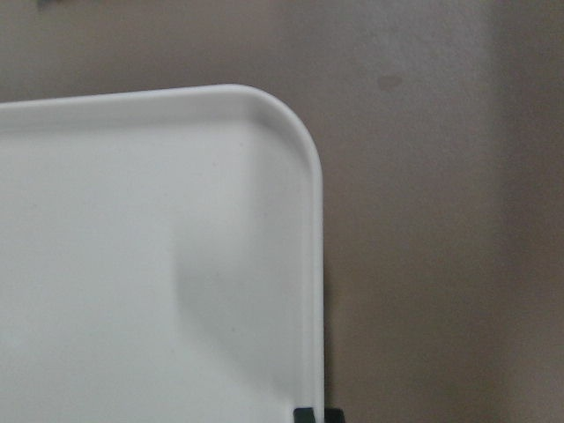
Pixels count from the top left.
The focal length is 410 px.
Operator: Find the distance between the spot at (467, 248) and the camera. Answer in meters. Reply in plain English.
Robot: Measured from the camera, the spot at (467, 248) is 0.225m away.
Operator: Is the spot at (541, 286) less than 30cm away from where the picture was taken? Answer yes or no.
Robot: Yes.
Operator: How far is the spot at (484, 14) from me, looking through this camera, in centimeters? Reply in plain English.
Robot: The range from the camera to the spot at (484, 14) is 22.6cm.
